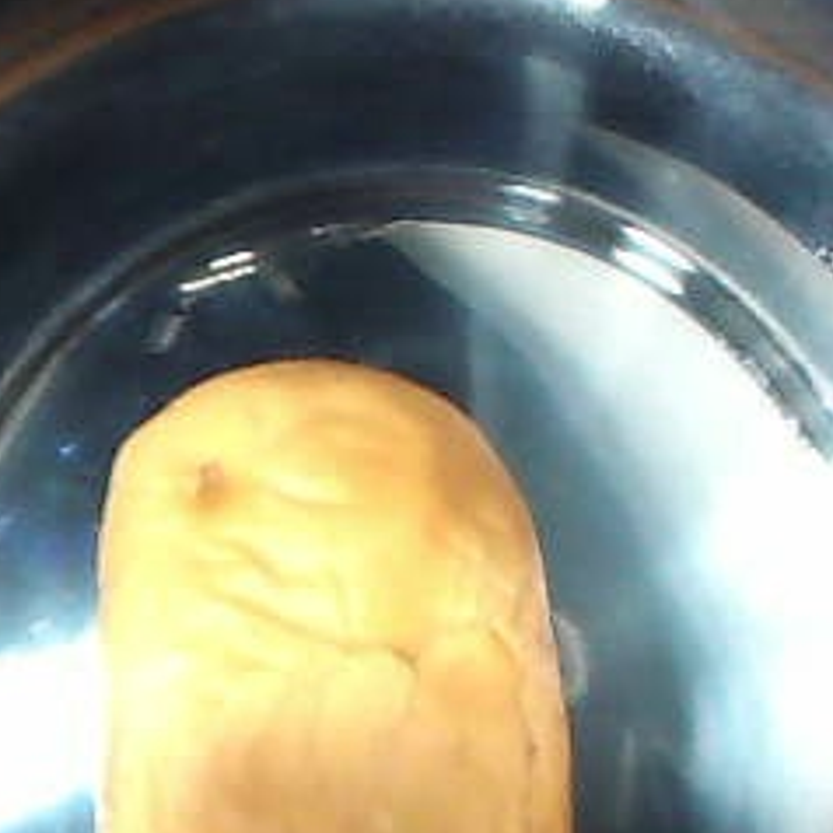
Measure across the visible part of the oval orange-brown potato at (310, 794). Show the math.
Real size ≈ 4.7 cm
Endpoints: (100, 805), (572, 782)
Size in the image = sqrt((572 - 100)^2 + (805 - 782)^2) = 473 px
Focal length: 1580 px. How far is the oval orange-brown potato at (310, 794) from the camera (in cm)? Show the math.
Depth = focal length * real size / size in the image = 1580 * 4.7 / 473 = 15.7 cm
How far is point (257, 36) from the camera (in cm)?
19.2
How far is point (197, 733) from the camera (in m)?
0.153
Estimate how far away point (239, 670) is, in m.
0.153
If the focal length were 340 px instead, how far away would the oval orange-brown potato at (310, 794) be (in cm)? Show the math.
Depth = focal length * real size / size in the image = 340 * 4.7 / 473 = 3.4 cm
